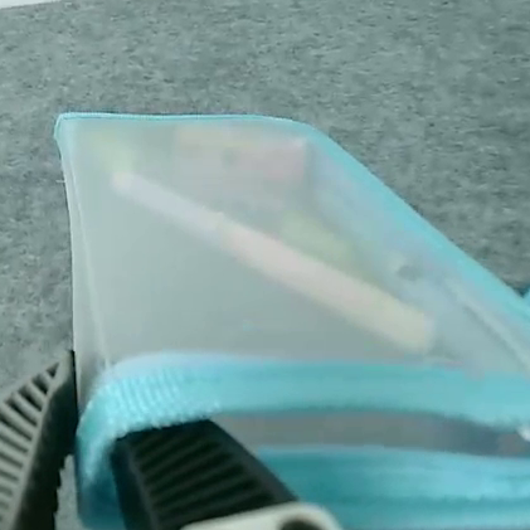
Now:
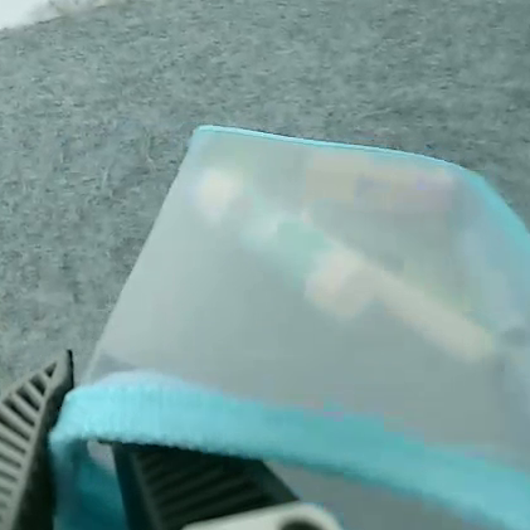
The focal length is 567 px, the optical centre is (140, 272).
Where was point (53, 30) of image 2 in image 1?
[148, 1]
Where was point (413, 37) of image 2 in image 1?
[526, 56]
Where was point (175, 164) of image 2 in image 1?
hidden
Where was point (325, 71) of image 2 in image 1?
[430, 78]
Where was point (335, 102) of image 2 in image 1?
[438, 113]
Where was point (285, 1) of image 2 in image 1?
[393, 1]
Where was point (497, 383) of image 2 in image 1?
out of view
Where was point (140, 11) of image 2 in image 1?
out of view
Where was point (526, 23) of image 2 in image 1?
out of view
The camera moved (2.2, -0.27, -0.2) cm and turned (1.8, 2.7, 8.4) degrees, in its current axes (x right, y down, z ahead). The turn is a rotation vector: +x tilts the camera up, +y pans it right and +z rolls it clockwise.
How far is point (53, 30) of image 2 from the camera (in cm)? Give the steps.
Same point in image 1: (148, 1)
Lens distortion: small
With the camera's turn undone = (148, 1) rotated by (-1.8, -2.7, -8.4) degrees = (84, 26)
Shift in x = 84 − 53 = 31 px
Pixels from centre = 84 − 140 = -56 px
Depth = (focal length × move right − pixels from centre × move ahead) / shift = (567 × 2.2 − (-56) × (-0.2)) / 31 = (1247.4 − 11.2) / 31 = 1236.2 / 31 = 39.9 cm
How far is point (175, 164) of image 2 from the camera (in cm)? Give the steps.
Same point in image 1: hidden, so can't triangulate
Depth by eye ≈ 29.6 cm
